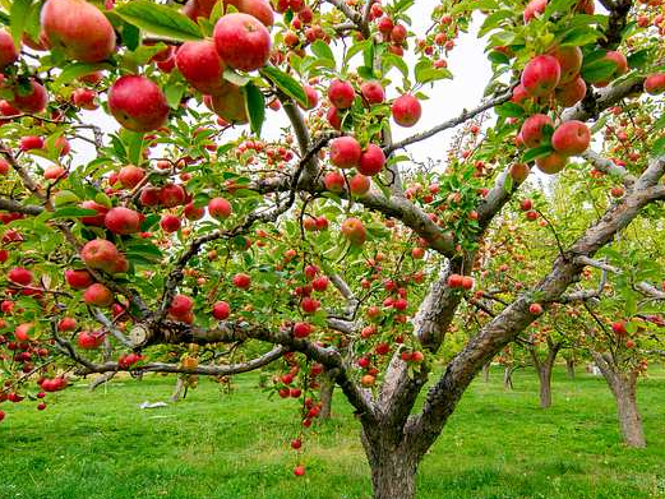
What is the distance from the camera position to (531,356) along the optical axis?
1790 cm

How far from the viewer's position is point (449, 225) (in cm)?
363

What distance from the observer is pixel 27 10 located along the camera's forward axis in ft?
3.74

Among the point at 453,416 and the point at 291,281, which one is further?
the point at 453,416

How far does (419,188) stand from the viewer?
4.39 meters

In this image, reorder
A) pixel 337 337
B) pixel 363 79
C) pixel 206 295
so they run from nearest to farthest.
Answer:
pixel 363 79, pixel 206 295, pixel 337 337

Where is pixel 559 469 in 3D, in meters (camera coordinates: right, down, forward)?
(4.63, 4.42, 8.59)

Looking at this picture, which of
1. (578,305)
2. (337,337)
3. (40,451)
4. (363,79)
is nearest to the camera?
(363,79)

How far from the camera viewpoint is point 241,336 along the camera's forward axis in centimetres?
287

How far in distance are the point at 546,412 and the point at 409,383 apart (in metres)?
13.7

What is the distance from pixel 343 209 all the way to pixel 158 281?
3.97 ft

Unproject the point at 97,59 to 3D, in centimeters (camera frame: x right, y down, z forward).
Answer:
(-51, -43, 114)

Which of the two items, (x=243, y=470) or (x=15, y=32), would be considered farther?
(x=243, y=470)

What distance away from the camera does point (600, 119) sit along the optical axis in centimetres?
188

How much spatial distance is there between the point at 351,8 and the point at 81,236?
2601 millimetres

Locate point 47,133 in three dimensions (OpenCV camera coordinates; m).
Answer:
(-1.42, -0.59, 2.63)

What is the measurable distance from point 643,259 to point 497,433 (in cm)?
1058

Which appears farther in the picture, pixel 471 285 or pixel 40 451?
pixel 40 451

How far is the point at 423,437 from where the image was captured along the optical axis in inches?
166

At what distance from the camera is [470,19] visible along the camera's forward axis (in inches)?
147

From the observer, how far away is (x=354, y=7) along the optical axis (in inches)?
141

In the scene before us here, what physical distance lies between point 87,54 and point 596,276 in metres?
5.38

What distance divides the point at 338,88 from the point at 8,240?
202cm
